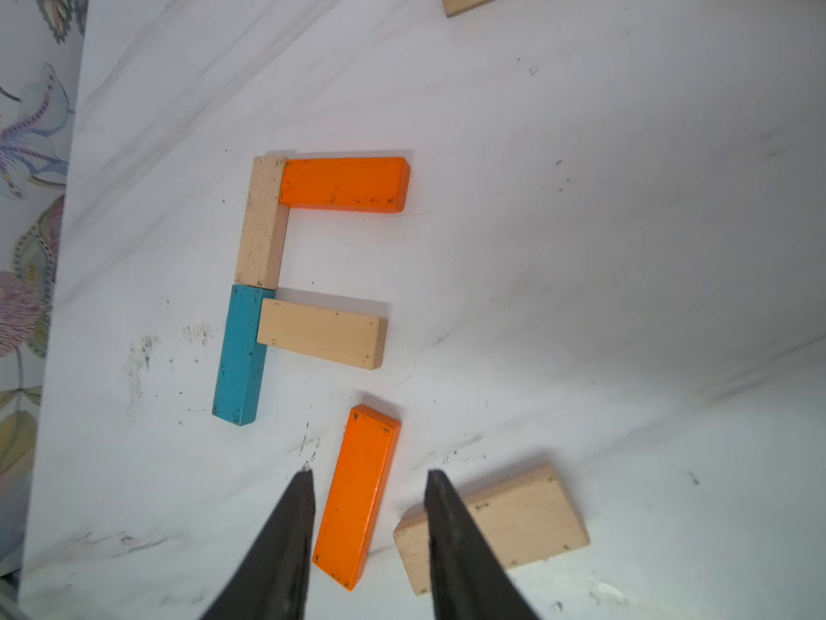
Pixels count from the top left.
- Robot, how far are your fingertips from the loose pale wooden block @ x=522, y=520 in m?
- About 0.106 m.
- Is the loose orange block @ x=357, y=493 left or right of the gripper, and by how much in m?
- From here, 0.007 m to the left.
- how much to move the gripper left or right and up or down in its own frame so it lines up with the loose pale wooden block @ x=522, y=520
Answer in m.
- To line the gripper up with the loose pale wooden block @ x=522, y=520 in its own frame, it should move 0.071 m to the right and 0.069 m down.
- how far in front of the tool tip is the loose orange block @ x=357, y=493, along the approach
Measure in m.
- 0.069 m in the pointing direction.
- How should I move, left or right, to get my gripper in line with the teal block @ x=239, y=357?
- Going by the photo, left.
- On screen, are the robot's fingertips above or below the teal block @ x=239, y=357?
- In the photo, the robot's fingertips are below the teal block @ x=239, y=357.
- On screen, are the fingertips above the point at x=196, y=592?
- Yes.
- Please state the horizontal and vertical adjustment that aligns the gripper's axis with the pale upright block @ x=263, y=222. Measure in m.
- 0.075 m to the left and 0.022 m up, roughly.
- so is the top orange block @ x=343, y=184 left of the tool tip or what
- Yes.
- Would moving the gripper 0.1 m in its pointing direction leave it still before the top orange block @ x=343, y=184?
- Yes.
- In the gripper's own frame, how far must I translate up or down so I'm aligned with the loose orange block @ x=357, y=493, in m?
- For the arm to point straight at the loose orange block @ x=357, y=493, its up/down shift in the gripper's frame is 0.096 m down.
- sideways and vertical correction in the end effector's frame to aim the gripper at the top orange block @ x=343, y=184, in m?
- The alignment correction needed for the top orange block @ x=343, y=184 in the gripper frame is 0.016 m to the left and 0.049 m up.
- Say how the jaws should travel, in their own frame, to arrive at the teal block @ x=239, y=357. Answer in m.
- Measured from the fingertips in the gripper's own frame, the teal block @ x=239, y=357 lies 0.090 m to the left, 0.056 m down and 0.136 m forward.
